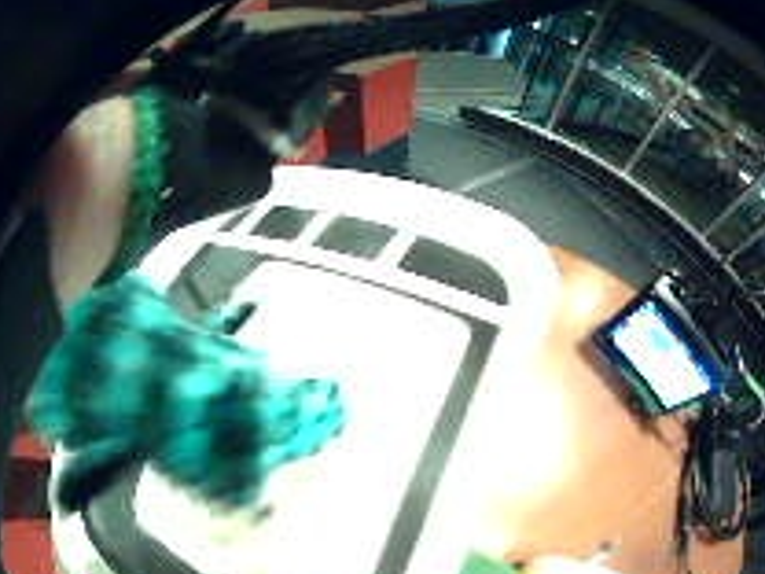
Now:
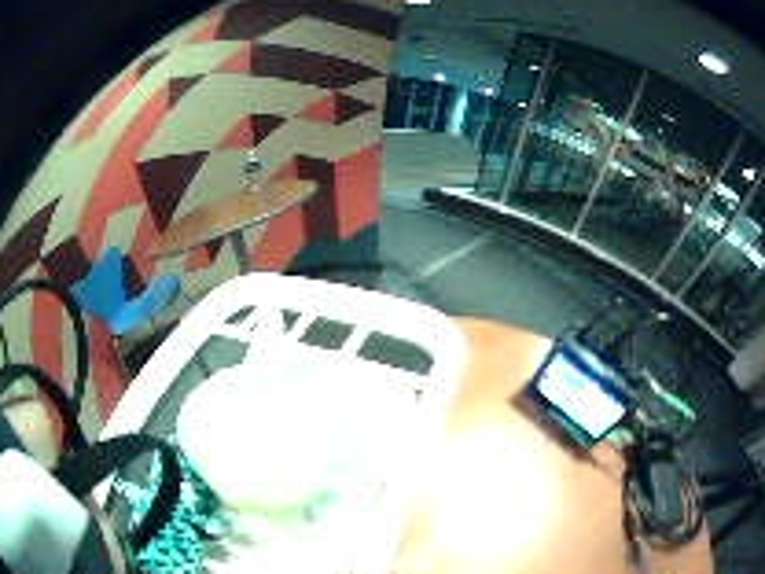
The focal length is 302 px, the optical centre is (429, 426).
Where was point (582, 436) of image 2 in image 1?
[654, 403]
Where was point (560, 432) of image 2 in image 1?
[628, 393]
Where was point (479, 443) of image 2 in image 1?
[539, 393]
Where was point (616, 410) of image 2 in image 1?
[698, 382]
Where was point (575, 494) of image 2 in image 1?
[632, 467]
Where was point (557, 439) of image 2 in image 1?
[622, 401]
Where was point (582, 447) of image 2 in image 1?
[649, 414]
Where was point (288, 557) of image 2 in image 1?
[303, 531]
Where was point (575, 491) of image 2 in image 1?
[633, 463]
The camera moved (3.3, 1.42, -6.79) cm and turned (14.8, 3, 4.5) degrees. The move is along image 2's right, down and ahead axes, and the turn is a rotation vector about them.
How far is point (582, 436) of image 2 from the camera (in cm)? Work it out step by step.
In image 1: (654, 403)
Lens distortion: too large to triangulate
Estimated depth ≈ 35.4 cm
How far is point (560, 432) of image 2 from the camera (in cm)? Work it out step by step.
In image 1: (628, 393)
Lens distortion: too large to triangulate
Estimated depth ≈ 37.2 cm
